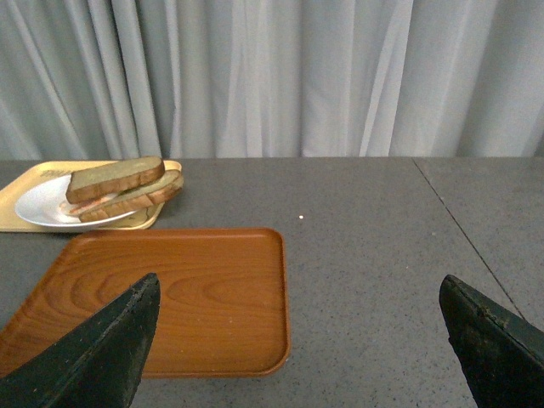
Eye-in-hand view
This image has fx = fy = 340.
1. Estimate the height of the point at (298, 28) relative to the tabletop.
It's 247 millimeters up.
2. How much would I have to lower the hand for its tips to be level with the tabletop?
The tips are 237 millimeters up.
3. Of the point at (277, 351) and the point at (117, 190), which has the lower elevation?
The point at (277, 351) is lower.
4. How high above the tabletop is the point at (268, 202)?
It's 0 millimeters up.
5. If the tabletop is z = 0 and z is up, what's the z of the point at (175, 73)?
Its height is 179 millimeters.
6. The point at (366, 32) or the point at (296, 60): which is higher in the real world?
The point at (366, 32) is higher.
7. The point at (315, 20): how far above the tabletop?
It's 261 millimeters up.
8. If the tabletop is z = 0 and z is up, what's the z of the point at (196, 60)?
Its height is 197 millimeters.
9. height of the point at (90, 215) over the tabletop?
It's 38 millimeters up.
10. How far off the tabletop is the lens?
The camera is at 311 millimeters.
